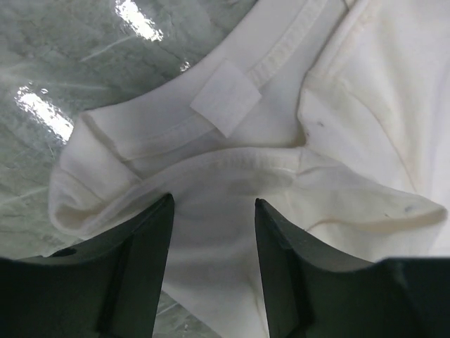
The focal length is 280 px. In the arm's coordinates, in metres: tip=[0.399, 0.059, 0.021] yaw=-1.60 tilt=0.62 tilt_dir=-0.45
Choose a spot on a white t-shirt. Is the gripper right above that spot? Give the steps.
White t-shirt: at (211, 139)
Spot straight below the gripper: (210, 199)
Offset right in the picture ≈ 0.002 m
Offset up in the picture ≈ 0.033 m
Picture right, in the arm's axes = (cos(yaw), sin(yaw)) = (cos(-1.60), sin(-1.60)) = (-0.029, -1.000)
Picture up, in the arm's axes = (-sin(yaw), cos(yaw)) = (1.000, -0.029)
Move = offset right × picture right + offset up × picture up = 0.002 × (-0.029, -1.000) + 0.033 × (1.000, -0.029) = (0.033, -0.003) m
New position = tip + move = (0.399, 0.059) + (0.033, -0.003) = (0.432, 0.056) m
Length of the move = √(0.033² + (-0.003)²) = 0.033 m
Lined up (within 0.02 m)? 0.033 ≥ 0.02, so no
